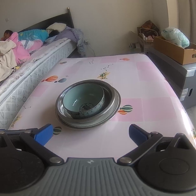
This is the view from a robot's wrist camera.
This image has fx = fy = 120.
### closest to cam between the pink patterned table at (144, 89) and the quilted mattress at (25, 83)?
The pink patterned table.

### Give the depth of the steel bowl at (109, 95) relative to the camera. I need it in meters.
Approx. 0.323 meters.

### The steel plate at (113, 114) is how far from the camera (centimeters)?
Approx. 29.1 centimeters.

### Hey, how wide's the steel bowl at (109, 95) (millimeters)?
Approx. 174 millimeters.

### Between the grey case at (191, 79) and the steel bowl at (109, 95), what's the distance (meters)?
Approx. 0.728 meters.

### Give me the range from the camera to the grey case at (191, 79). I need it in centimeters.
Approx. 61.0 centimeters.

